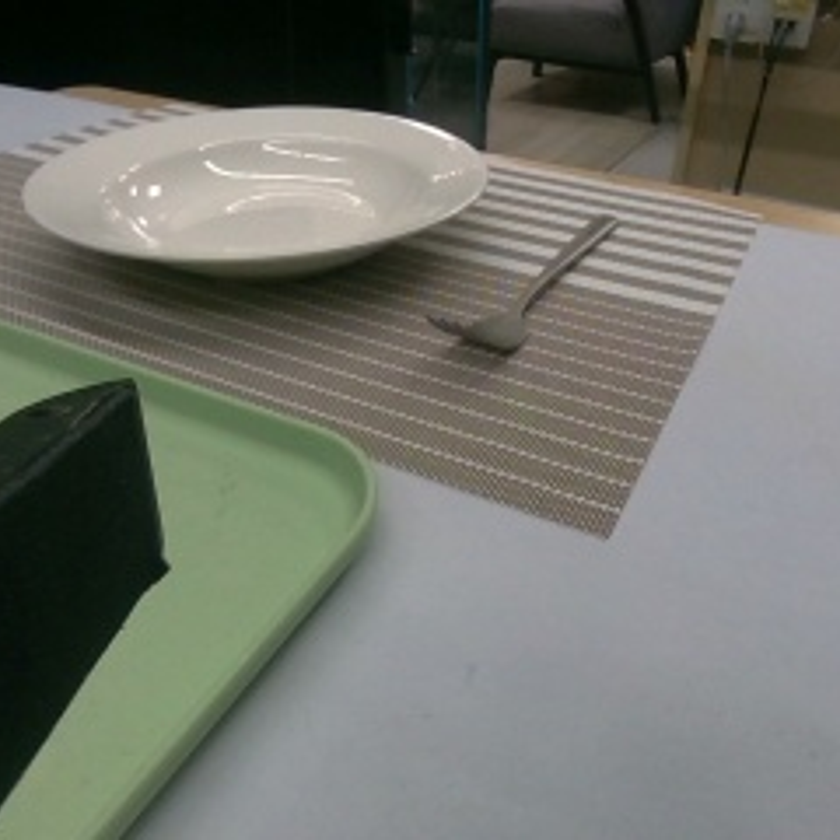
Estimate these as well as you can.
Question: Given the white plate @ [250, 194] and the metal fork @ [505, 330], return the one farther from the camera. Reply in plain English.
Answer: It's the white plate.

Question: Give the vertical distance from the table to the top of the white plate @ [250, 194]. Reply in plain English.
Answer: Its top is 3.6 centimetres up.

